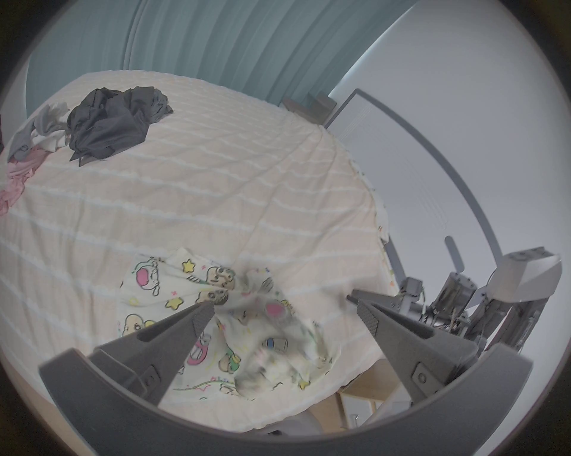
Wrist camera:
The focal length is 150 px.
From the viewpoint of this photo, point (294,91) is 44.9 inches away.
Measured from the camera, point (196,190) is 12.1 inches away.
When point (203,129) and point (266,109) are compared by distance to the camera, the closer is point (203,129).
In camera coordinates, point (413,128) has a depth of 22.5 inches.
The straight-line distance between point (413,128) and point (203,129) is 38.8 inches.
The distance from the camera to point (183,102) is 17.8 inches.
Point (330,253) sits 16.3 inches from the camera.
